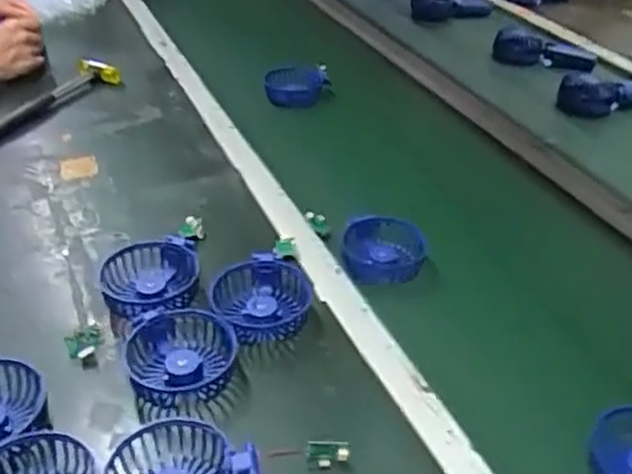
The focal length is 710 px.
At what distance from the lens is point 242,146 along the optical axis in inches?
34.29

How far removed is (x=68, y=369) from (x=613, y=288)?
59.7cm

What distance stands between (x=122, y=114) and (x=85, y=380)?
1.379ft

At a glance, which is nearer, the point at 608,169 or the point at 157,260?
the point at 157,260

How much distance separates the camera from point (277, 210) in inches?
30.18

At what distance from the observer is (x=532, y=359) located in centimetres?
84.7

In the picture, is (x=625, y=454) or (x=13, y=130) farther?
(x=13, y=130)

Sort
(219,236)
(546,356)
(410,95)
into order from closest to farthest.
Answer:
(219,236), (546,356), (410,95)

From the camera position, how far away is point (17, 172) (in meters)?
0.789

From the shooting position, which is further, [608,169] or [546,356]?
[608,169]

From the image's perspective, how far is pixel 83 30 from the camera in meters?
1.132

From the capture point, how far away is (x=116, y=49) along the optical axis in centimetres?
113.2

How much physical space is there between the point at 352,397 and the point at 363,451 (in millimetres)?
56

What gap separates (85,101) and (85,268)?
323 mm

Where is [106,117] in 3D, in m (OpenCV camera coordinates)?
(-0.266, -0.152, 0.914)

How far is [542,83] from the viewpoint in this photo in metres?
1.122

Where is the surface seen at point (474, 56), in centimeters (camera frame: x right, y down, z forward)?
(28.1, -31.9, 125.2)

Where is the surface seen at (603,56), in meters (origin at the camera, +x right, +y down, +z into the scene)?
(0.499, -0.312, 1.220)

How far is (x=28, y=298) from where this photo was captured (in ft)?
2.060

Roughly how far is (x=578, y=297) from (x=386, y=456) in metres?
0.417

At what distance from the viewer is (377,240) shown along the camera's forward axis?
0.759 meters

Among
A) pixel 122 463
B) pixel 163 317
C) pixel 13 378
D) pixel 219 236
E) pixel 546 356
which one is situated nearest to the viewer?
pixel 122 463

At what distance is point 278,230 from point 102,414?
248mm
